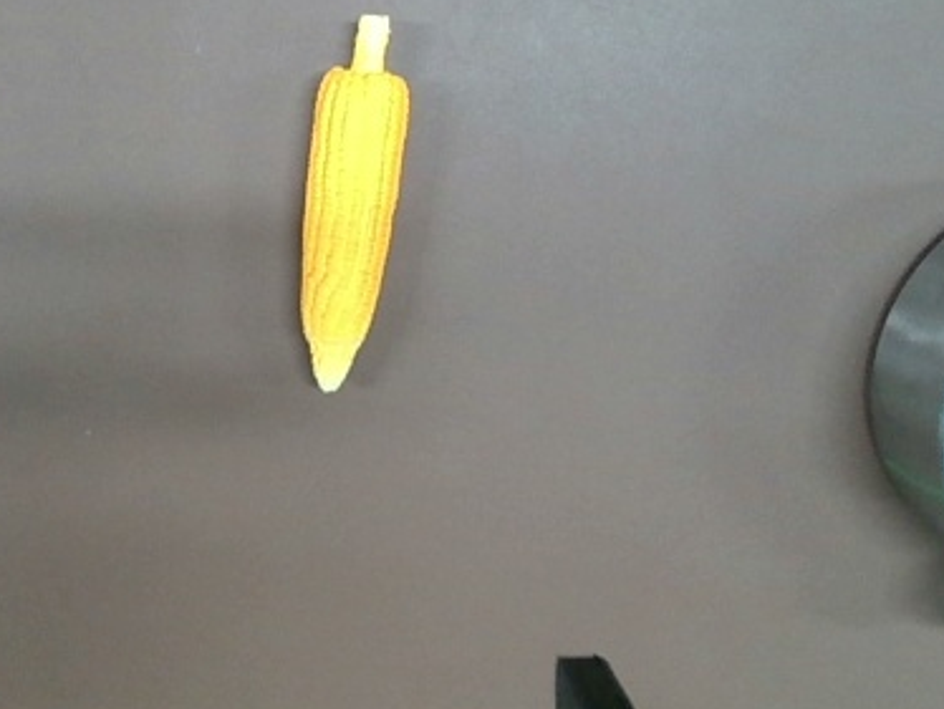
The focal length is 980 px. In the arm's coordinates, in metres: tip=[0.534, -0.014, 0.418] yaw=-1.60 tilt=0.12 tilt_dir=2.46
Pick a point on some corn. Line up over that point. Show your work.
Corn: pixel (362, 109)
Spot straight below the gripper: (358, 283)
Offset right in the picture ≈ 0.002 m
Offset up in the picture ≈ 0.093 m
Picture right, in the arm's axes = (cos(yaw), sin(yaw)) = (cos(-1.60), sin(-1.60)) = (-0.029, -1.000)
Picture up, in the arm's axes = (-sin(yaw), cos(yaw)) = (1.000, -0.029)
Move = offset right × picture right + offset up × picture up = 0.002 × (-0.029, -1.000) + 0.093 × (1.000, -0.029) = (0.093, -0.005) m
Target = tip + move = (0.534, -0.014) + (0.093, -0.005) = (0.627, -0.019) m
Distance to move = √(0.093² + (-0.005)²) = 0.093 m
Lined up before the move (within 0.02 m)? 0.093 ≥ 0.02, so no
